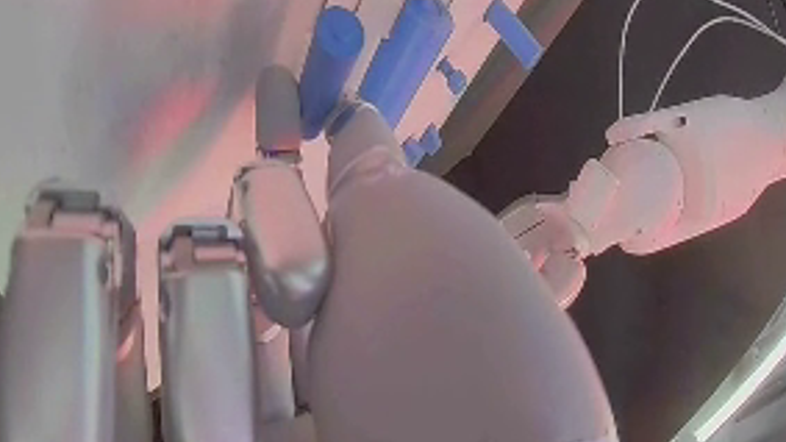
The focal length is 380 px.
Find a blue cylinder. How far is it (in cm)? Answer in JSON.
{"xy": [423, 23], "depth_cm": 13.2}
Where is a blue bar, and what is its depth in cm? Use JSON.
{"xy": [520, 43], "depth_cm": 22.1}
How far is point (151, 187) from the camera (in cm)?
12.7
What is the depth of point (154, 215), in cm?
13.8
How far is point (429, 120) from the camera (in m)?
0.32
